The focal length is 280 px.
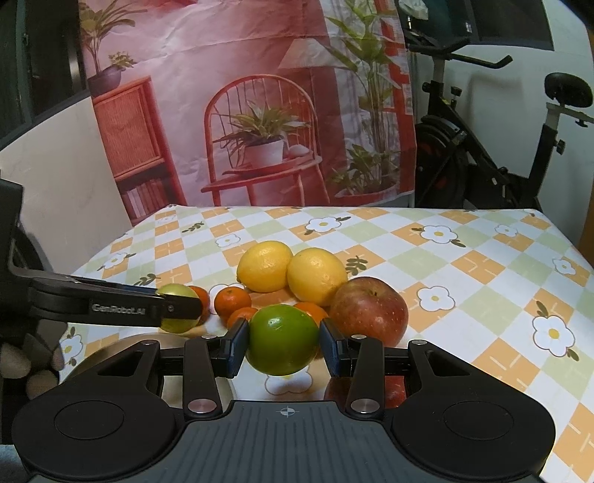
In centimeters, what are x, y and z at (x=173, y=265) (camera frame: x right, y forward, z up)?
(-17.4, 41.2, -0.9)

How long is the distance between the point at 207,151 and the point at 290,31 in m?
0.540

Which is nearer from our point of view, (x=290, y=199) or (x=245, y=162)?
(x=245, y=162)

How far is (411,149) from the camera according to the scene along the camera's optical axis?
112.0 centimetres

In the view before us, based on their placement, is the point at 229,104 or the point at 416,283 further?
the point at 229,104

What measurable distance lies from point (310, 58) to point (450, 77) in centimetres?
87.6

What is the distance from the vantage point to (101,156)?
0.957 metres

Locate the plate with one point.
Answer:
[111, 349]

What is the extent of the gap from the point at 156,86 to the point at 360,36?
802 mm

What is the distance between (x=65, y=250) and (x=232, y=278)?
1.232 metres

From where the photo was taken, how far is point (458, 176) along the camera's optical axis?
1.038 m

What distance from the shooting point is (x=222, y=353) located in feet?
0.320

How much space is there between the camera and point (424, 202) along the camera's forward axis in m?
1.280

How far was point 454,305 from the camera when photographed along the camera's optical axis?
0.236 meters

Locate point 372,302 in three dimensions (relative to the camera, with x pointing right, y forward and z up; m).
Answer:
(0.062, 0.187, -0.030)

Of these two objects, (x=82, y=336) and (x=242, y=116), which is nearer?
(x=82, y=336)

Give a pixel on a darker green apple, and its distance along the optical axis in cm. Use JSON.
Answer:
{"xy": [283, 344], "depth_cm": 13.2}

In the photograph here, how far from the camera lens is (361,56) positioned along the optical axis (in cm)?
85.8

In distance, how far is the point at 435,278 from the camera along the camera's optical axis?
27.7 centimetres
